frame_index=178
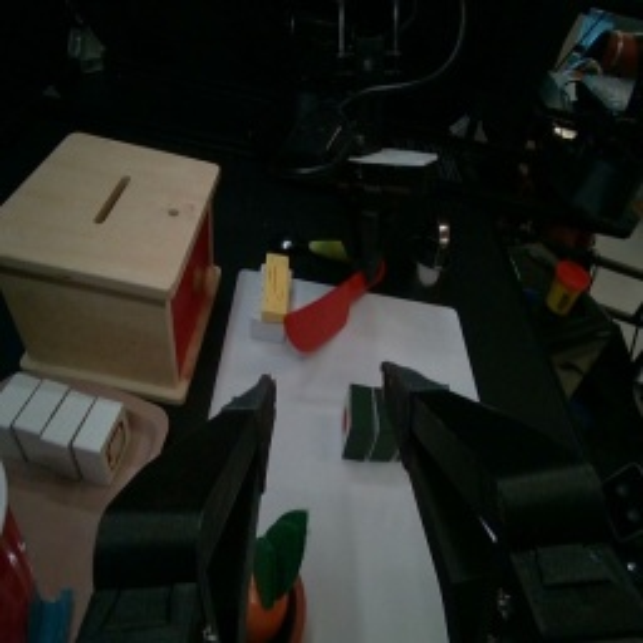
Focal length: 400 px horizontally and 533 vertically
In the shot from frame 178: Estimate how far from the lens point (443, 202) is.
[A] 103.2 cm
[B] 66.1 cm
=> [B]
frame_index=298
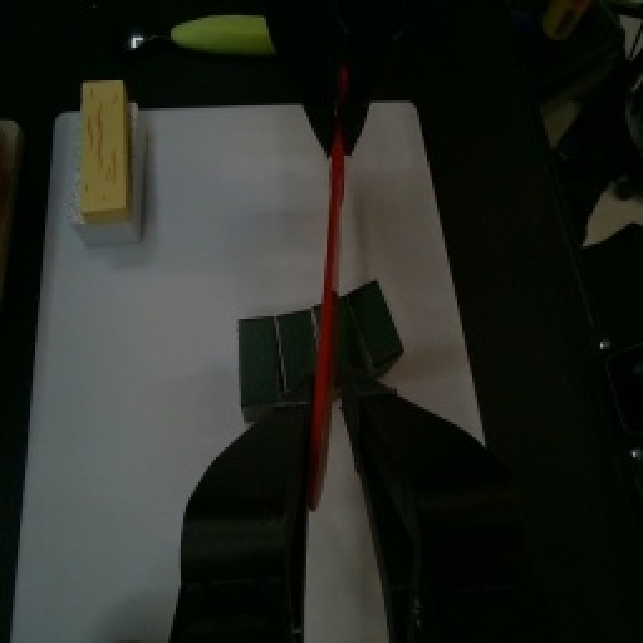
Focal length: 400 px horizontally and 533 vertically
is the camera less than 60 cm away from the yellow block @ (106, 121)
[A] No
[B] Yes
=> [B]
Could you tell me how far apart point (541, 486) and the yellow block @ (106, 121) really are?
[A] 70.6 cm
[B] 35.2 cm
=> [B]
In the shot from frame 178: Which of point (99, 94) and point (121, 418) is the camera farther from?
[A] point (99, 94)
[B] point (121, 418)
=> [A]
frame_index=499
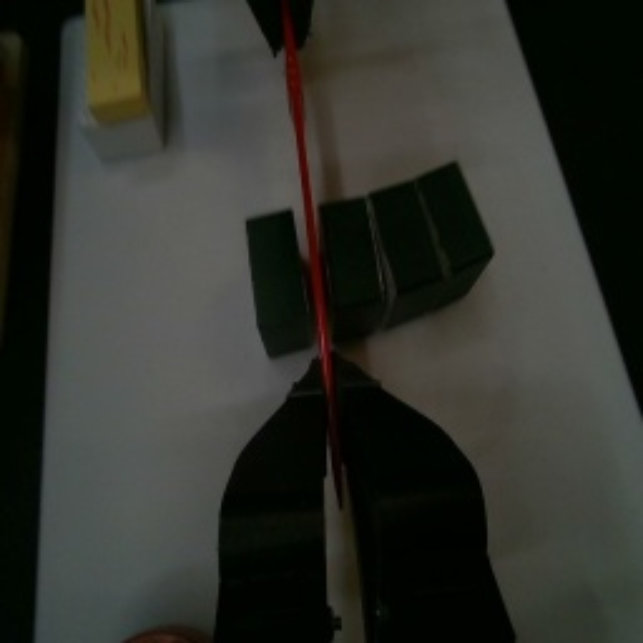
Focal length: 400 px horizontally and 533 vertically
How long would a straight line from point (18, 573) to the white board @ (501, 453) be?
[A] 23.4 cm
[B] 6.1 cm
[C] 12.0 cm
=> [A]
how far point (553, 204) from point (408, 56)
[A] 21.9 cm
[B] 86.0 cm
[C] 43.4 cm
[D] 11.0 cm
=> [D]
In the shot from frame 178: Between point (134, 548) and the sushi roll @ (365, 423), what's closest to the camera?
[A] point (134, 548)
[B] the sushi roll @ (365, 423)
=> [A]
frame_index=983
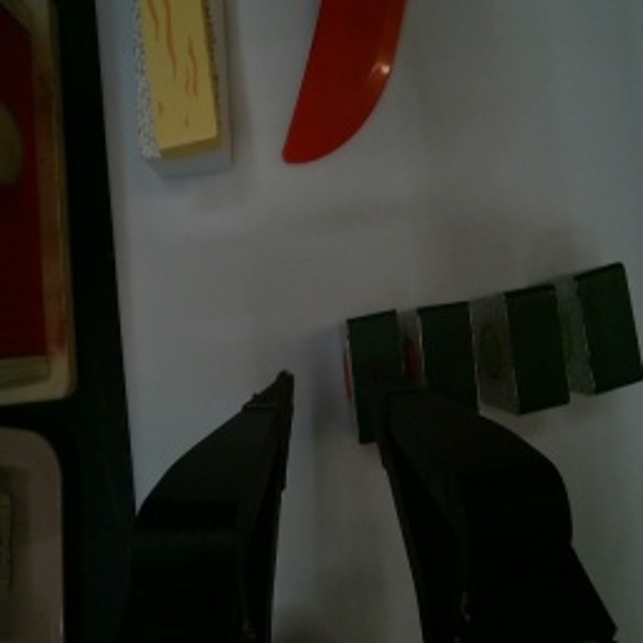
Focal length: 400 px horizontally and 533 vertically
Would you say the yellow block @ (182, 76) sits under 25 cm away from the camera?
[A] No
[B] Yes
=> [B]
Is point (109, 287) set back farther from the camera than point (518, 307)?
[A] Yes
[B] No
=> [A]
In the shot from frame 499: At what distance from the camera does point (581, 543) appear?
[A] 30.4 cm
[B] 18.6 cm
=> [B]
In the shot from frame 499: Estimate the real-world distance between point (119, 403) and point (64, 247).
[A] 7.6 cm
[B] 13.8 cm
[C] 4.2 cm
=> [A]
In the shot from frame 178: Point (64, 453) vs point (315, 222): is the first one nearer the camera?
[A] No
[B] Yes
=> [B]
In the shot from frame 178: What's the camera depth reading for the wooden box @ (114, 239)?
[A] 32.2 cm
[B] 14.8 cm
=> [A]
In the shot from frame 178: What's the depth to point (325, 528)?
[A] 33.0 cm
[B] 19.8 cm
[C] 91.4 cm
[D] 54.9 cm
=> [A]
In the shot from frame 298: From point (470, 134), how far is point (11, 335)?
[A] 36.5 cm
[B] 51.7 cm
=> [A]
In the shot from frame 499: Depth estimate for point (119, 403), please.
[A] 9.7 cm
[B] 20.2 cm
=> [B]
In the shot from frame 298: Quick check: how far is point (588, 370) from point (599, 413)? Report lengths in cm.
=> 2.4 cm
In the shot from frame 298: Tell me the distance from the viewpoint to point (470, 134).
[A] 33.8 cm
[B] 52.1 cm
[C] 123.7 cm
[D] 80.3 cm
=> [A]
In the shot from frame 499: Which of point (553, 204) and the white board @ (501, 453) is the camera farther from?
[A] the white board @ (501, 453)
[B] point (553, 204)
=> [B]
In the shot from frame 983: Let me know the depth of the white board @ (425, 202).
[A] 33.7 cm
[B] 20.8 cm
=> [B]
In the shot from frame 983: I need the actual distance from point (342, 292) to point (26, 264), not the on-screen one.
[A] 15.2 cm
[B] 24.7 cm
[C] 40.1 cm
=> [A]
